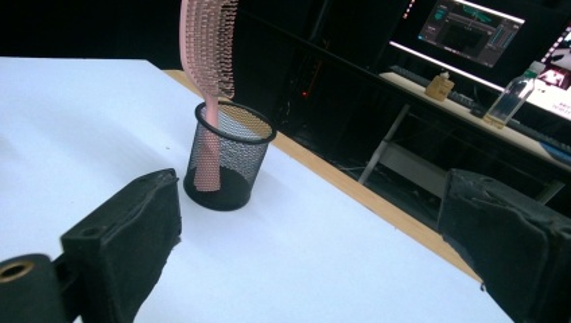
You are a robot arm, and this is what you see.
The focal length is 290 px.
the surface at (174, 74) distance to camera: 66.2 cm
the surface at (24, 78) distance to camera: 41.0 cm
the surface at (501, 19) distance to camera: 126.7 cm
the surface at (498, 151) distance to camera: 145.1 cm
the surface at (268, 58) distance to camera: 160.0 cm
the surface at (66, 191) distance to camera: 28.2 cm
